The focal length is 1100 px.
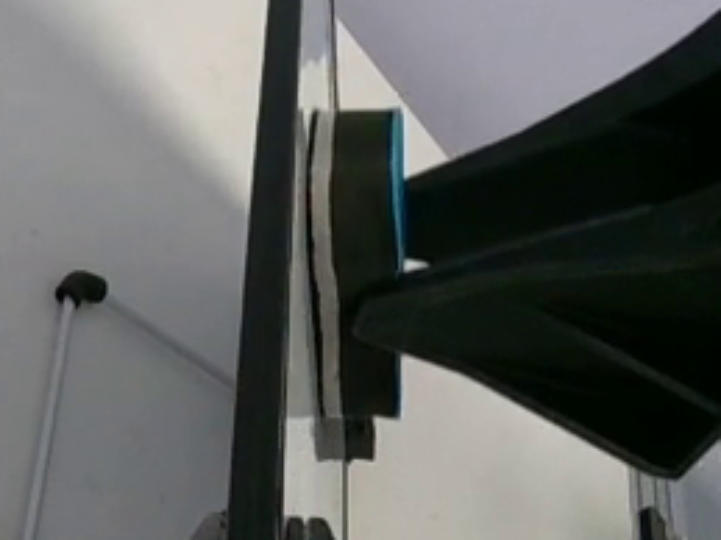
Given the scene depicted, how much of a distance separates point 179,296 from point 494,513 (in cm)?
26.5

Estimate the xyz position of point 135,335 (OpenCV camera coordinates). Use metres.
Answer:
(-0.098, 0.029, 0.471)

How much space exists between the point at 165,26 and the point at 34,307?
0.876ft

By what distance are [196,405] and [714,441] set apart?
29.2 cm

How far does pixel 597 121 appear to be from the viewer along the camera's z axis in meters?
0.245

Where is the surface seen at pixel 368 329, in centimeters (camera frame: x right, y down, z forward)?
(0.2, 1.3, 23.5)

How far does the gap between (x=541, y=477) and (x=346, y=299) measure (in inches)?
21.97

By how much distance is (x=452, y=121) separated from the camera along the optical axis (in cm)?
96.1

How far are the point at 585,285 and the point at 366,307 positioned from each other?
0.045 metres

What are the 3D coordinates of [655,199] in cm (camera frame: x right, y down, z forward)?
(6.5, -1.5, 24.8)

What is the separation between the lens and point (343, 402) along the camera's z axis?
249 mm

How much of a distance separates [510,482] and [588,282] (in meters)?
0.513

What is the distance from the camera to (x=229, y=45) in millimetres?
706

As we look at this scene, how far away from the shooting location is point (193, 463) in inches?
18.00

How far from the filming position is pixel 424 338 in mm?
235

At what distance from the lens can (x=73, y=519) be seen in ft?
1.262

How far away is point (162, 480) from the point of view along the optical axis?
0.436 m

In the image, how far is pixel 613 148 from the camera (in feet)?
0.802
